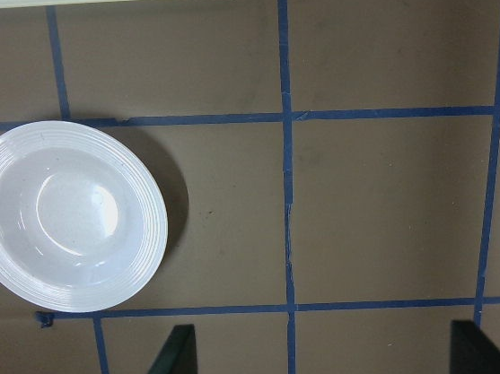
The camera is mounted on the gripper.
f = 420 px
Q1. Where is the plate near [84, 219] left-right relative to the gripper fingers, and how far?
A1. 25.0 cm left

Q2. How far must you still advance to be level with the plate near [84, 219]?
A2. Roughly 32.3 cm

